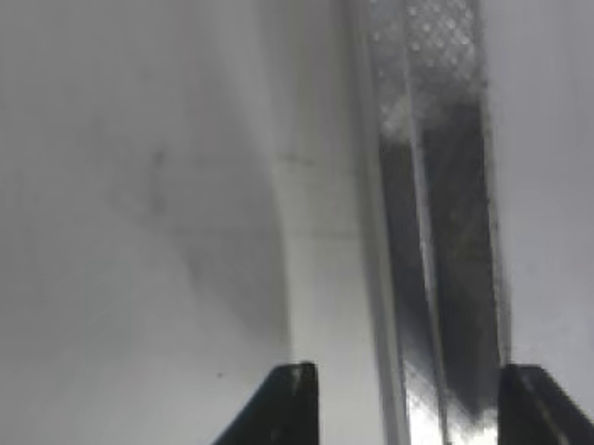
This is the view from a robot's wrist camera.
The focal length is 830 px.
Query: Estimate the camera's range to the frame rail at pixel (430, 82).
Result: about 11.9 centimeters
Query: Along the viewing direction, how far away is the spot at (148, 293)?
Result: about 12.9 centimeters
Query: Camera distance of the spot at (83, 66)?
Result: about 11.9 centimeters
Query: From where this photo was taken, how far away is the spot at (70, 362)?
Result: about 13.2 centimeters
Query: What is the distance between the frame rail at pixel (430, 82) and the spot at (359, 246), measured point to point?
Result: about 2.8 centimeters
